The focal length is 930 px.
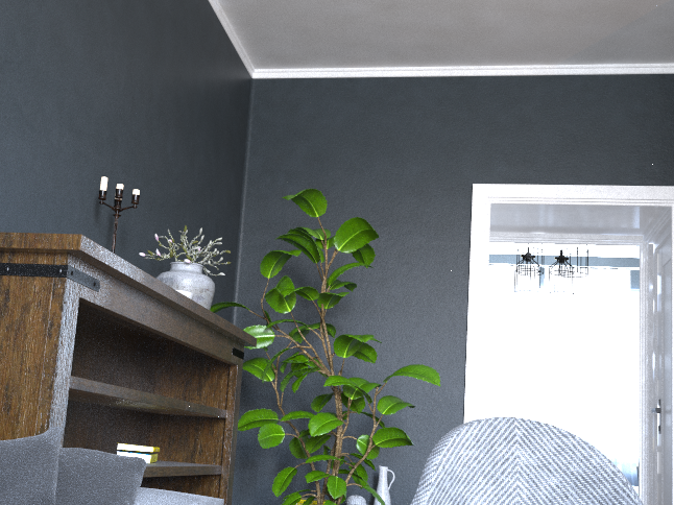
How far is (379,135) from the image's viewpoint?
5568 millimetres

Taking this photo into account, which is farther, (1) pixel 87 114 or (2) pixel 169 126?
(2) pixel 169 126

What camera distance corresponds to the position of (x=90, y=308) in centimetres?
315

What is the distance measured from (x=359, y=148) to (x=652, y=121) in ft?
5.42

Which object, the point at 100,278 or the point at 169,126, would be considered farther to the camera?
the point at 169,126

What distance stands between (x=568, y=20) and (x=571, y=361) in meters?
5.31

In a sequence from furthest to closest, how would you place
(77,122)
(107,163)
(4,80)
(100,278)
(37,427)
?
(107,163)
(77,122)
(4,80)
(100,278)
(37,427)

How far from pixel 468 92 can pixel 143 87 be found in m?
2.32

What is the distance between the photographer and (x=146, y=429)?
3888 millimetres

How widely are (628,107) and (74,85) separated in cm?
338

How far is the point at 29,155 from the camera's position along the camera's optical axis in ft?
9.46

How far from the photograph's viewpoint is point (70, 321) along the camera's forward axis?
2228 millimetres

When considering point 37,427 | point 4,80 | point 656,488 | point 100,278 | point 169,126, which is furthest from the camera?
point 656,488

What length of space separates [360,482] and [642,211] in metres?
2.50

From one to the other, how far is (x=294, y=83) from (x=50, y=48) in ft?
9.22

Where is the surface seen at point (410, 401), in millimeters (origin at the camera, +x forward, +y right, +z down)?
(5195, 409, 832)

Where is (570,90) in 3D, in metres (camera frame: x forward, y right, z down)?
(5.47, 1.34, -0.93)

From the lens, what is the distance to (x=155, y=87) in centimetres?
403

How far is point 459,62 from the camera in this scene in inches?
217

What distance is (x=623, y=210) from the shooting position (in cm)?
558

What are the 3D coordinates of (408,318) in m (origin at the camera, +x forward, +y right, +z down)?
(5.30, 0.40, 0.38)

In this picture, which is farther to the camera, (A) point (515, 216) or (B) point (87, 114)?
(A) point (515, 216)

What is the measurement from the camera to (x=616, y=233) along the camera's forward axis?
6.12 m
